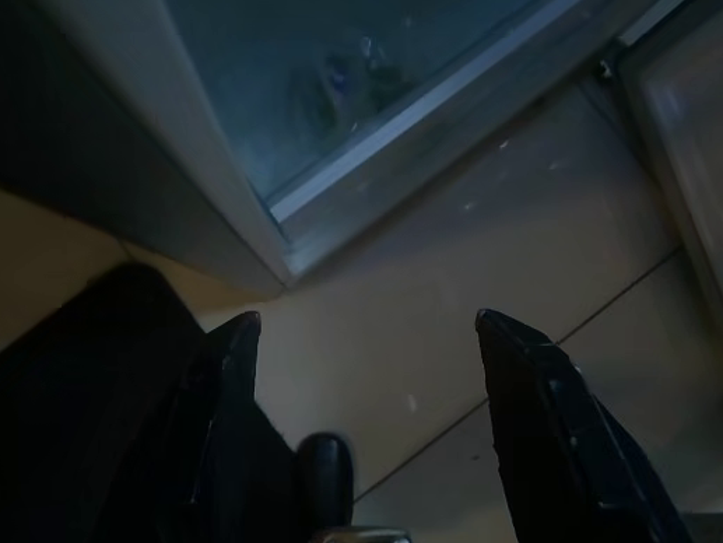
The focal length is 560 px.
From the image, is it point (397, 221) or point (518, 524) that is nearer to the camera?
point (518, 524)

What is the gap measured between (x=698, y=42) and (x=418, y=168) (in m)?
0.304

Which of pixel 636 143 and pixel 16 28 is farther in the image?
pixel 636 143

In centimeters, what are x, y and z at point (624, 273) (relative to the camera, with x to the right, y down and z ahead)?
(32.4, 0.3, 69.9)

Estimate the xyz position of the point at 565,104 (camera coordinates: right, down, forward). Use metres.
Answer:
(0.253, -0.208, 0.704)

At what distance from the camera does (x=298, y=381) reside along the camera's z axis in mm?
662

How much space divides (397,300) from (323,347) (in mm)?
106

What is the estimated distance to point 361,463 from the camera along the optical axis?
661 mm

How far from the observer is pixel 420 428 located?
0.669m

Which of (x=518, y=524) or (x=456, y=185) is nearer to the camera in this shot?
(x=518, y=524)

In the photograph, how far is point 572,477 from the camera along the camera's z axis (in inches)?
2.83

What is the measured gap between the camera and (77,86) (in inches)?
3.70

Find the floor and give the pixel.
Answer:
(446, 349)

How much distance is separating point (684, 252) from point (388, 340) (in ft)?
1.264

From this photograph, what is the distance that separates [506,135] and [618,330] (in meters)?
0.278

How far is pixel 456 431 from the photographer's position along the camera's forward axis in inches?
26.46

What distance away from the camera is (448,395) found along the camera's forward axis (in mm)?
674

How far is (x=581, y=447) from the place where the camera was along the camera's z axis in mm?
74
